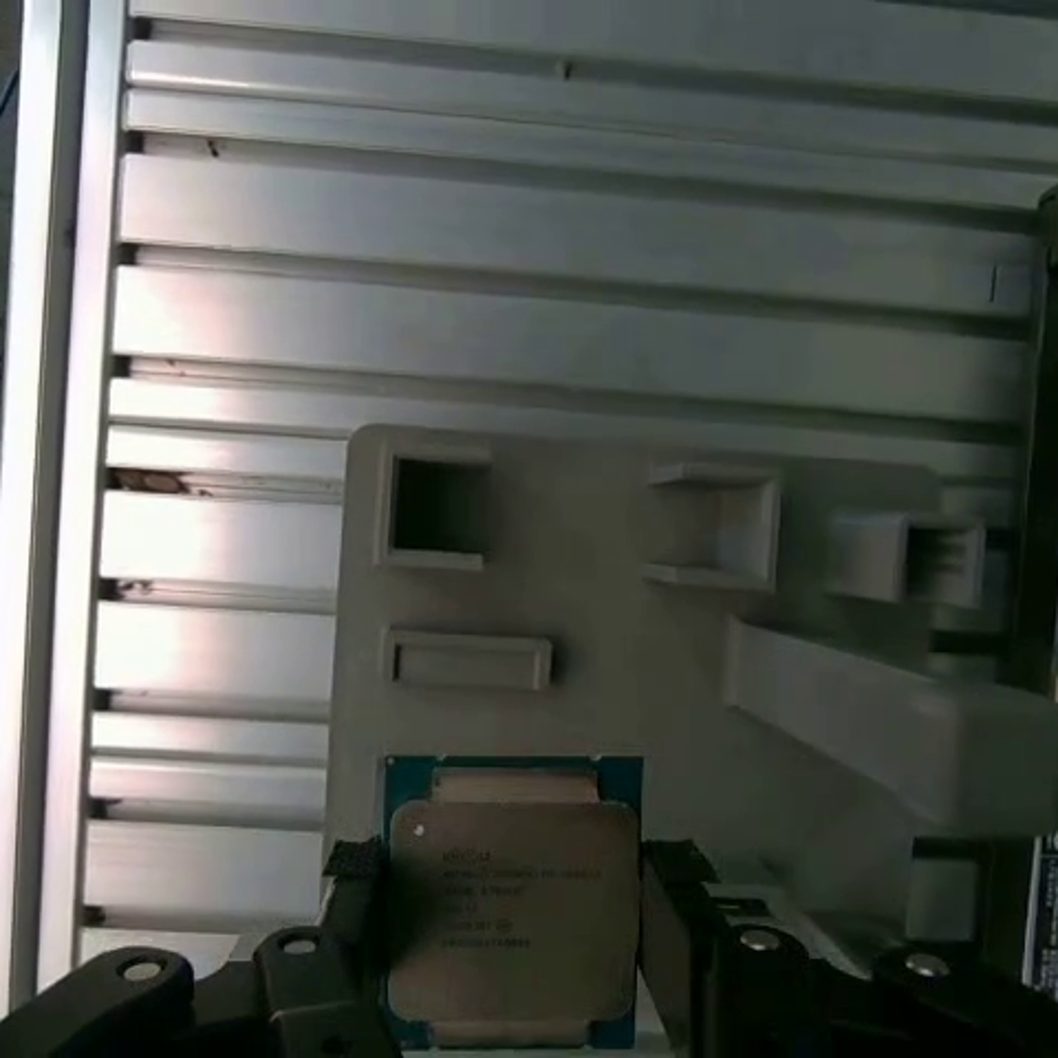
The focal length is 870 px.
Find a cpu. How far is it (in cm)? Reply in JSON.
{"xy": [510, 900], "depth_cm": 14.4}
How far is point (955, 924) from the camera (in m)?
0.33
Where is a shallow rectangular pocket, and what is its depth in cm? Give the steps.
Position in the image: (466, 657)
Opposite edges: (389, 656), (550, 666)
Size in the image = √((550 - 389)² + (666 - 656)²) = 161 px
True size ≈ 5.5 cm
Depth = focal length × true size / size in the image = 870 × 5.5 / 161 = 29.7 cm
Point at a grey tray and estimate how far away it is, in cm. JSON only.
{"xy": [638, 574], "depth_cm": 31.1}
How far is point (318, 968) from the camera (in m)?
0.10
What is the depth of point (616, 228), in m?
0.31
